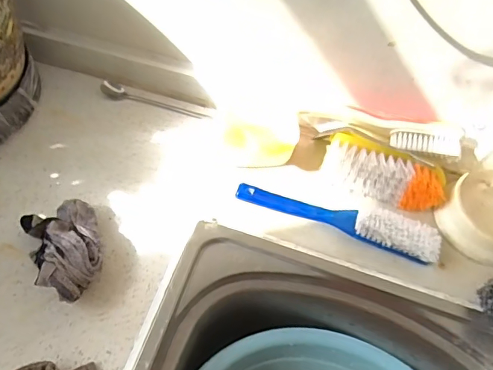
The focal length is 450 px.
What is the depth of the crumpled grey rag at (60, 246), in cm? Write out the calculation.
Edges: (57, 208), (78, 299)
Physical size across the line of sight ≈ 10.3 cm
Size in pixels = √((78 - 57)² + (299 - 208)²) = 93 px
Distance from the camera = focal length · physical size / size in pixels = 450 · 10.3 / 93 = 49.8 cm
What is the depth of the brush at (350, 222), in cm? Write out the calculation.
Edges: (240, 183), (440, 253)
Physical size across the line of sight ≈ 25.1 cm
Size in pixels = √((440 - 240)² + (253 - 183)²) = 212 px
Distance from the camera = focal length · physical size / size in pixels = 450 · 25.1 / 212 = 53.3 cm
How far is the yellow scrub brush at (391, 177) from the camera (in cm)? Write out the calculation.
Edges: (327, 151), (446, 200)
Physical size across the line of sight ≈ 15.5 cm
Size in pixels = √((446 - 327)² + (200 - 151)²) = 129 px
Distance from the camera = focal length · physical size / size in pixels = 450 · 15.5 / 129 = 54.1 cm
